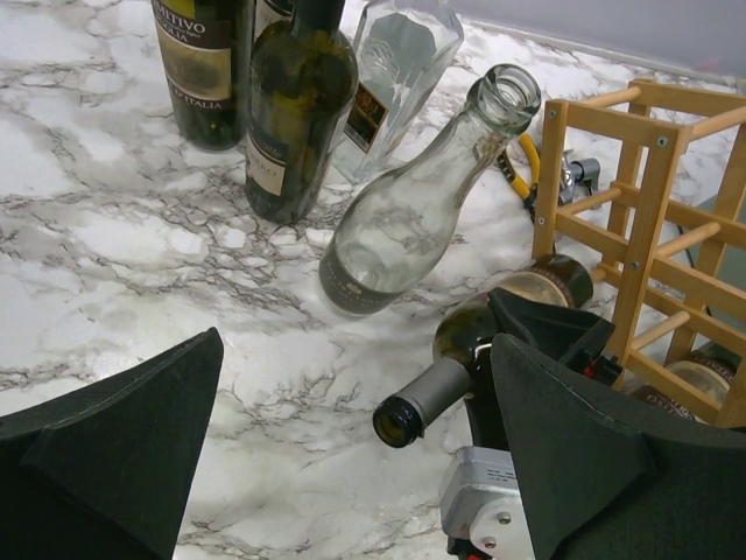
If a grasp were aimed at the exact centre of this view, on which side of the dark bottle located at (201, 32) would the gripper close, right or left?
Options: left | right
right
Suppose a robot drags the dark bottle located at (201, 32) a little to the right. Relative to the image, is that toward the centre or away from the centre?
Options: away from the centre | toward the centre
toward the centre
